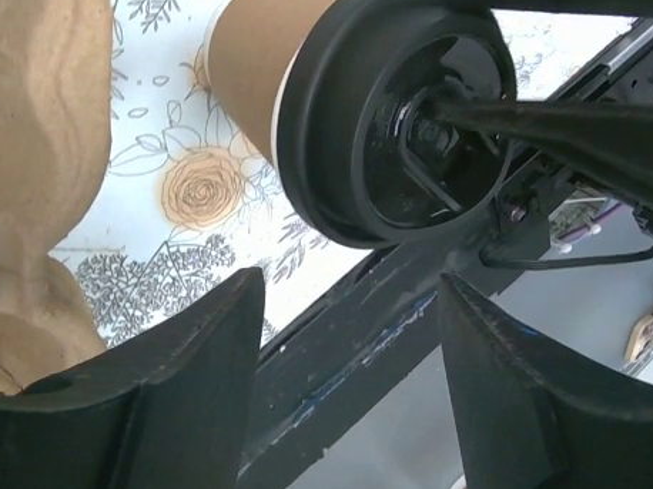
Input: Does the black lid @ <375, 174> lie closer than 0.01 m to the tips of the claw?
Output: no
